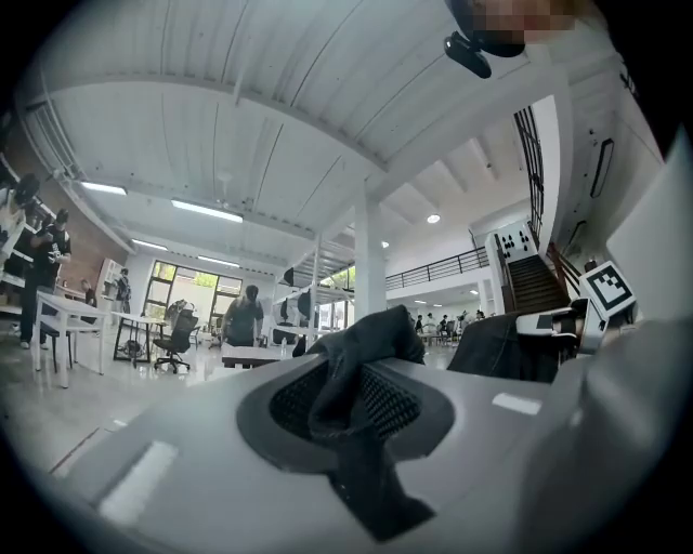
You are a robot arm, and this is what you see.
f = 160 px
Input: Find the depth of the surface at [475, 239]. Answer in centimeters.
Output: about 686.7 centimeters
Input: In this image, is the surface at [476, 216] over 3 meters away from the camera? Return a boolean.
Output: true
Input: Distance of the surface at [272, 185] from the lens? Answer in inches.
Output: about 82.7 inches
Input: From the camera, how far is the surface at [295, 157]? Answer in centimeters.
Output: about 169.0 centimeters
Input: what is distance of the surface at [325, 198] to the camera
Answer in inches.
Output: about 94.0 inches
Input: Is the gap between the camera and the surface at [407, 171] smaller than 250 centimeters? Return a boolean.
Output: true
